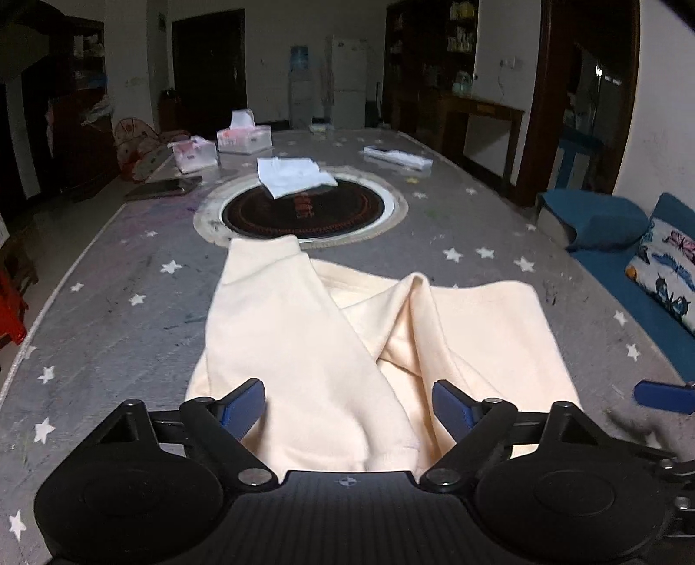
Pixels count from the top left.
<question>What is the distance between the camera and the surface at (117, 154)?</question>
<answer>That's 283.2 cm.</answer>
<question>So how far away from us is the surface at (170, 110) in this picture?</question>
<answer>Depth: 311.2 cm.</answer>
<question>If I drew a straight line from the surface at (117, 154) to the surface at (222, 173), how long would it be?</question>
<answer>Estimated: 373.2 cm.</answer>
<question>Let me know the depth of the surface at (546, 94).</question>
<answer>Around 162.4 cm.</answer>
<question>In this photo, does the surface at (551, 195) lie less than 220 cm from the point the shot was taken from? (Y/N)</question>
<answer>Y</answer>
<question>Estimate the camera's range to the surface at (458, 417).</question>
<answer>I'd say 11.1 cm.</answer>
